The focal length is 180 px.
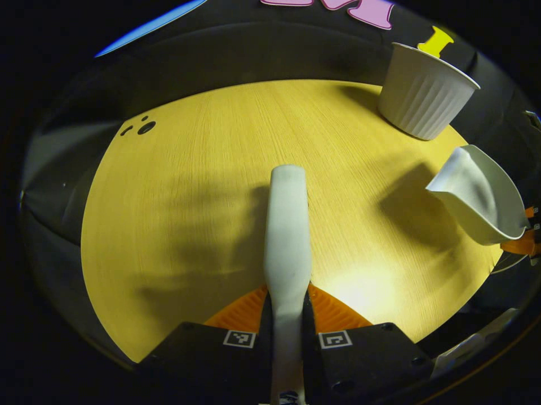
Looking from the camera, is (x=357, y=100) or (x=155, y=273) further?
(x=357, y=100)

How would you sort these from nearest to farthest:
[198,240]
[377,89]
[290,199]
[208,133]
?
[290,199] < [198,240] < [208,133] < [377,89]

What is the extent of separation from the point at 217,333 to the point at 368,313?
16.3cm

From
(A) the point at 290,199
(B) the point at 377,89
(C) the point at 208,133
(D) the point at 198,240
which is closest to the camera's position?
(A) the point at 290,199

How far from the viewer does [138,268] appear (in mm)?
166

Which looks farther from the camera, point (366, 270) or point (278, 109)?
point (278, 109)

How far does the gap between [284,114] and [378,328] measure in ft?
1.085

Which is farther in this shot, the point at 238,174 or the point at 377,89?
the point at 377,89

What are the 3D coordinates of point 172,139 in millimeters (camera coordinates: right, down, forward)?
(-171, -123, 262)

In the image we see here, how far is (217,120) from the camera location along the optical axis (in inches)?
10.93

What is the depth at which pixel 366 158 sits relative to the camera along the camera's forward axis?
0.739 ft

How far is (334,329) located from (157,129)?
41.9 cm

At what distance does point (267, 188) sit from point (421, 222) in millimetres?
211

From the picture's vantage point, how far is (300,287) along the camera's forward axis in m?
0.095

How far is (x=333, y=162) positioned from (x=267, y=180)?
0.093 m

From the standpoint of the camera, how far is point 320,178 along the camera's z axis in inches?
8.33

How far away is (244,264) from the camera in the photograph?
0.169 metres

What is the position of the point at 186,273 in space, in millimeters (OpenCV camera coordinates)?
(-92, 86, 166)

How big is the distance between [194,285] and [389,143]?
36.4cm

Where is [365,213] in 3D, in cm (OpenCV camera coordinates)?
(11.0, 1.4, 18.8)

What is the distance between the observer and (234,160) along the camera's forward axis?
0.229 meters

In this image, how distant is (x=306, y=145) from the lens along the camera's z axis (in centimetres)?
23.8

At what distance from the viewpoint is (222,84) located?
0.342 m
